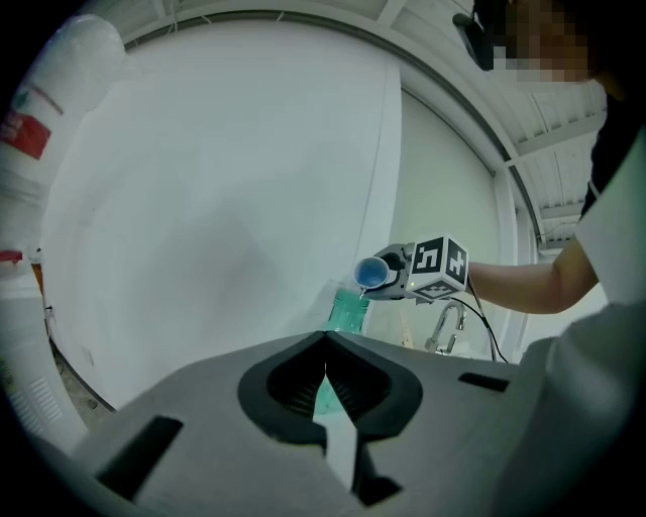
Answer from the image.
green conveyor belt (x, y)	Green conveyor belt not visible.
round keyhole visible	No.
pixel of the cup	(372, 274)
